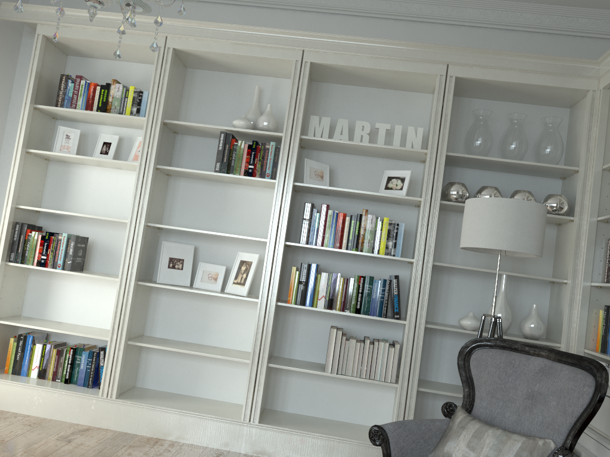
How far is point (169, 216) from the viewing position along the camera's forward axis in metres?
3.98

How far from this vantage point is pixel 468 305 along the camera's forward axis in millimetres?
3729

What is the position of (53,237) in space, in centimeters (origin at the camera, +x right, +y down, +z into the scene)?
(-179, 6, 375)

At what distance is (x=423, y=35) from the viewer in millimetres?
3927

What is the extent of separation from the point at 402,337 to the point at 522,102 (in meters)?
1.89

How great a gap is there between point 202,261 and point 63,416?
1.38 metres

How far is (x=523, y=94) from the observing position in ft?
12.0

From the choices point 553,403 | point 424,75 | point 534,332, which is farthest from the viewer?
point 424,75

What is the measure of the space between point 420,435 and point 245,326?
1707 millimetres

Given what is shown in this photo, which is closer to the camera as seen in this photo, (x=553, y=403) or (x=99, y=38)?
(x=553, y=403)

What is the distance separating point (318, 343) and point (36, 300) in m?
2.17

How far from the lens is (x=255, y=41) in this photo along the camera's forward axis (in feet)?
11.9

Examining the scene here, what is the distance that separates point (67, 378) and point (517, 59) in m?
3.75

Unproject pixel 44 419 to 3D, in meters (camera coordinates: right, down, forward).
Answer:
(-1.72, 1.27, 3.50)

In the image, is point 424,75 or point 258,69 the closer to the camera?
point 424,75

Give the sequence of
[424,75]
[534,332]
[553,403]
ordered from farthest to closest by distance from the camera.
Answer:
[424,75] > [534,332] > [553,403]

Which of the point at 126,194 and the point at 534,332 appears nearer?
the point at 534,332

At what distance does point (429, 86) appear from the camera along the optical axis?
3742mm

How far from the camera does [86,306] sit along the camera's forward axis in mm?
3976

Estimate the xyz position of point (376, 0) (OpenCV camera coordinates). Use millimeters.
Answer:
(536, -1705, 3942)

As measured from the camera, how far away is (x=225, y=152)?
12.0 ft

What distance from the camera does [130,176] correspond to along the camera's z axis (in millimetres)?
4036

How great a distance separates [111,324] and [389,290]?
6.17 feet
